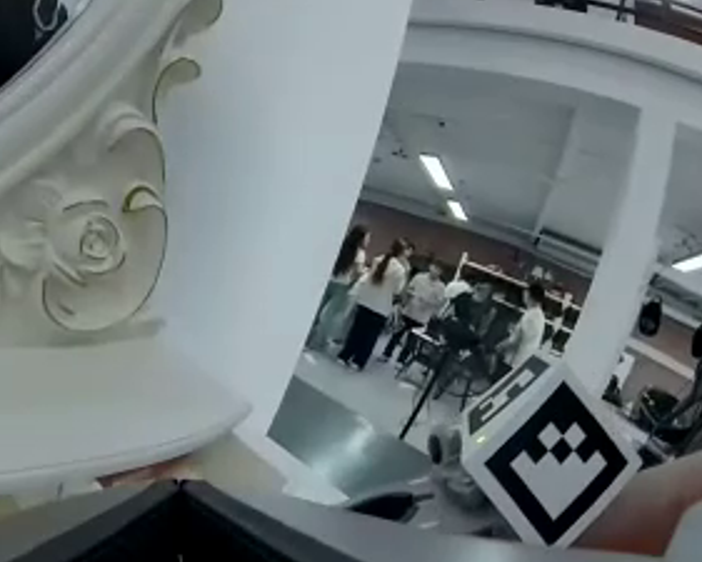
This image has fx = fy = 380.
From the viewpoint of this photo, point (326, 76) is 52.1 centimetres away.
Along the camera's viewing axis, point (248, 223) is 46.4 centimetres out.
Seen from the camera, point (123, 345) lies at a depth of 30.0 centimetres.
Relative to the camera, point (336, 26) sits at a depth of 50.2 centimetres.
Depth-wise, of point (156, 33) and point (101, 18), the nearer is point (101, 18).
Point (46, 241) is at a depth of 19.9 centimetres.
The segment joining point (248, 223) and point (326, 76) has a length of 24.8 centimetres.
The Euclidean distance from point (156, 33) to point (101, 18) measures 4.4 centimetres.
